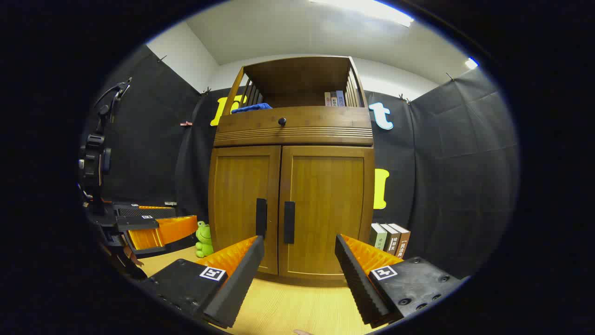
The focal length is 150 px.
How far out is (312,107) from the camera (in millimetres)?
464

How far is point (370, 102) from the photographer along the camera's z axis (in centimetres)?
97.8

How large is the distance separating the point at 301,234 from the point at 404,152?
3.242ft

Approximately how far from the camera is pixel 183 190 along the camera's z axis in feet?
2.894

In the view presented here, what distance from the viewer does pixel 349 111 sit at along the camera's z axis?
43.5 cm

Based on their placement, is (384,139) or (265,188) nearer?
(265,188)

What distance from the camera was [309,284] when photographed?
44.9cm

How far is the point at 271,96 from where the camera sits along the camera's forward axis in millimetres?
930

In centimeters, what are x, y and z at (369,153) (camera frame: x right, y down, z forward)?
(20.7, -5.7, 39.7)

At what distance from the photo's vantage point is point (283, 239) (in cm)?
41.7

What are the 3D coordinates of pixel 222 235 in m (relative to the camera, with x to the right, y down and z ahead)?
(-0.279, 0.267, 0.453)

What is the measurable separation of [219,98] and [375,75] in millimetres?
1573

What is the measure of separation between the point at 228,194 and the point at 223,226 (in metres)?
0.139

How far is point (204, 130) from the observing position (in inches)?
38.71

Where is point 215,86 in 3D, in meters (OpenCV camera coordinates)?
(-0.923, -1.061, 1.215)

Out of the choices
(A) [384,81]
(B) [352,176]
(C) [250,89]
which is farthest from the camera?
(A) [384,81]

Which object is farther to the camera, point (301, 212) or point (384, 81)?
point (384, 81)

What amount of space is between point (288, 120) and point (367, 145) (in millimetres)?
269

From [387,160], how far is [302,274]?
0.931 m

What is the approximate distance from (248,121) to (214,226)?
0.462 meters

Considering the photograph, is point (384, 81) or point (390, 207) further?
point (384, 81)

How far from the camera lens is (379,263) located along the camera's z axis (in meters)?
0.077

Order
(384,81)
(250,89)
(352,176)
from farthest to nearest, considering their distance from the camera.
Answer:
(384,81)
(250,89)
(352,176)
